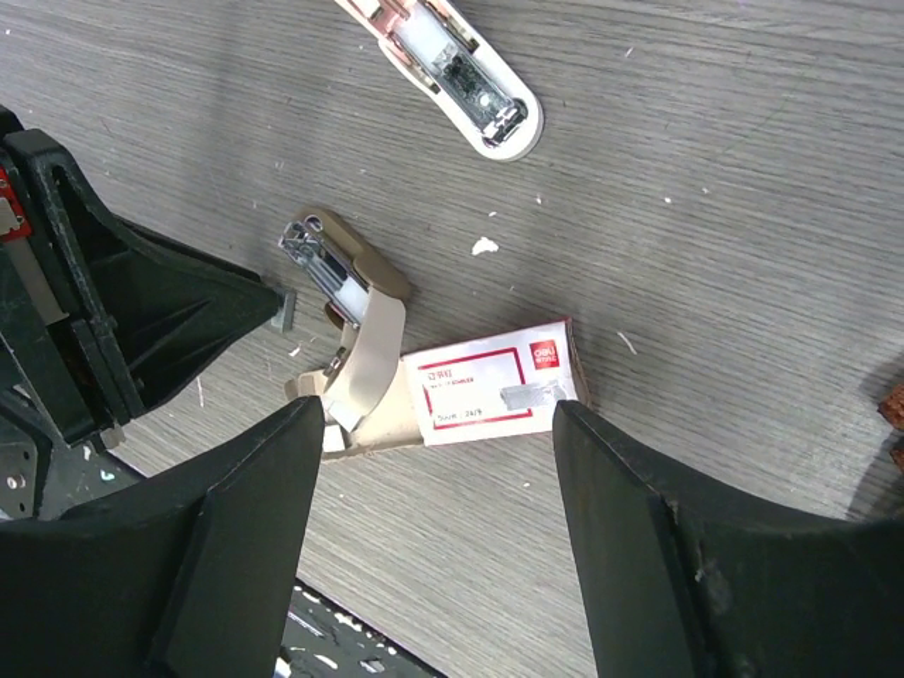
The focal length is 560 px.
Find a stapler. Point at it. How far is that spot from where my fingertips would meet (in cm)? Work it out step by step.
Where the fingertips would meet: pixel (436, 412), depth ~ 14.9 cm
Stapler: pixel (425, 38), depth ~ 19.3 cm
Forward = object depth - fingertip depth = 19.3 - 14.9 = 4.4 cm
Right of the fingertips ~ -0.4 cm
Down from the fingertips ~ -12.5 cm
Distance = sqrt(forward**2 + right**2 + down**2) = sqrt(4.4**2 + (-0.4)**2 + (-12.5)**2) = 13.3 cm
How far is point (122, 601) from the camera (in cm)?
5.9
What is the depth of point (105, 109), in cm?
29.2
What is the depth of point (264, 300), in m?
0.24
